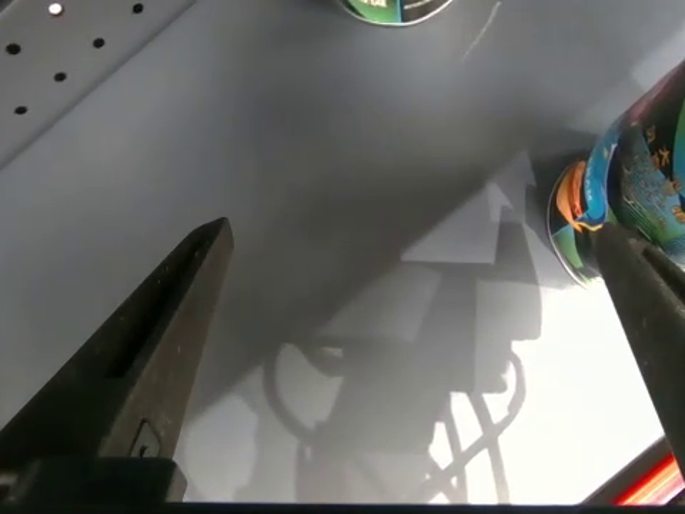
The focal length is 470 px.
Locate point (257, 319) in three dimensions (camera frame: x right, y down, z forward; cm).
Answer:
(-3.5, 2.6, 19.9)

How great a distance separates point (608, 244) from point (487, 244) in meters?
0.065

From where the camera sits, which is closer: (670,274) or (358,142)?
(670,274)

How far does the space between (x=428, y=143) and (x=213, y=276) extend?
0.373 ft

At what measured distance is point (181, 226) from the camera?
0.210 meters

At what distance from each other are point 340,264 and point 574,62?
128mm

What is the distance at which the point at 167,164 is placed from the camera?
8.46 inches

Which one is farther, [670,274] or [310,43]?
[310,43]

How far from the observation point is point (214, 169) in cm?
21.0

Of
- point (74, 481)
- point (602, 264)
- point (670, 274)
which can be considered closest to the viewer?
point (74, 481)

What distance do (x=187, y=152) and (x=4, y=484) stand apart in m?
0.168

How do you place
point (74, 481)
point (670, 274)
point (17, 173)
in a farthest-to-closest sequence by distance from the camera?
point (17, 173)
point (670, 274)
point (74, 481)

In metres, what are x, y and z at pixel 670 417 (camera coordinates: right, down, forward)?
(0.067, 0.033, 0.089)

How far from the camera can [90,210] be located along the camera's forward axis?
22.0 centimetres

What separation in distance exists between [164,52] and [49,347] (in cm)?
14.4

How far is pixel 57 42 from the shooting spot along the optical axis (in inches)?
7.92

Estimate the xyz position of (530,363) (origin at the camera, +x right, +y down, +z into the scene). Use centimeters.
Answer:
(7.3, 4.1, 17.6)

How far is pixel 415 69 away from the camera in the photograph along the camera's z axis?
0.648 feet

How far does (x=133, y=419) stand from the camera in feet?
0.253

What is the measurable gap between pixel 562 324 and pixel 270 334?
118 mm

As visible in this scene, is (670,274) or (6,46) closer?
(670,274)

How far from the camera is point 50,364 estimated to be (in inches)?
8.50

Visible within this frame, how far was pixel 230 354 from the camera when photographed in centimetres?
20.0
